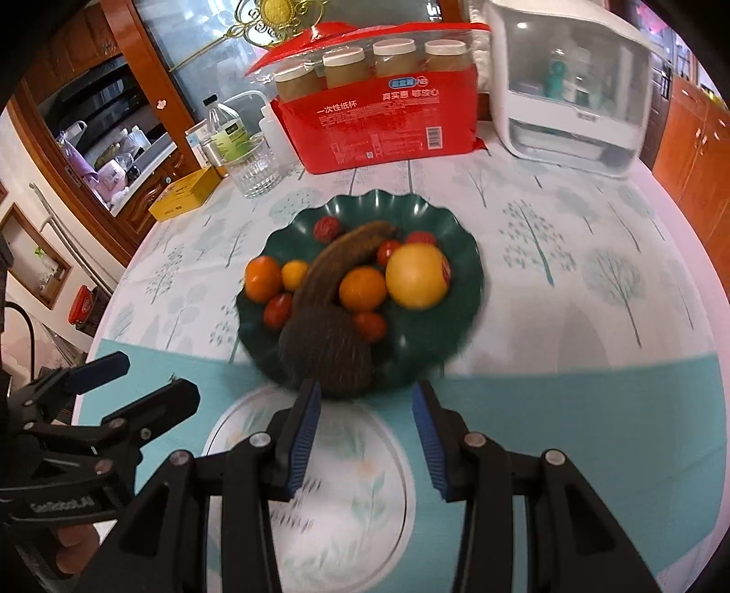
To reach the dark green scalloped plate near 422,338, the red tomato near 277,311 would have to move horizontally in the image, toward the right.
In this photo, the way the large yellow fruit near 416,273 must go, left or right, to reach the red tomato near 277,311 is left.
